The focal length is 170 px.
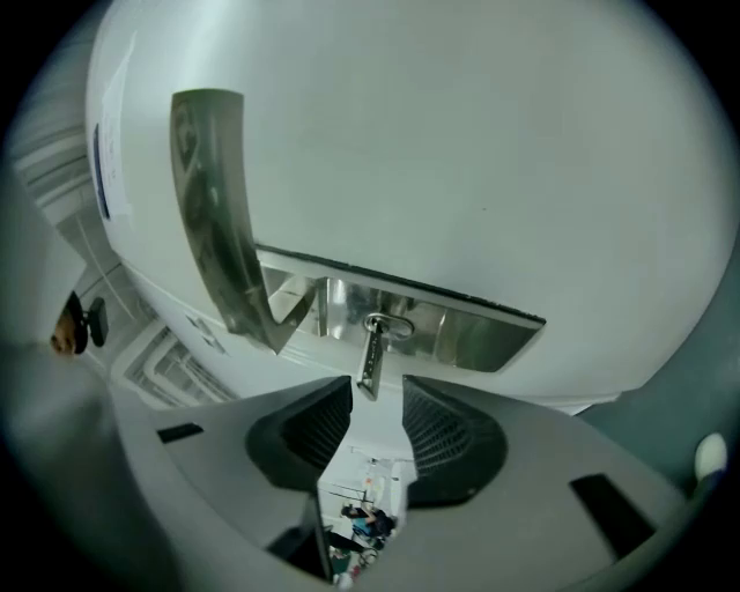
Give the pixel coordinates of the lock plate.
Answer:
[464,330]

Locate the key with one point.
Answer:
(372, 353)

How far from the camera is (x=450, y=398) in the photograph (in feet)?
0.221
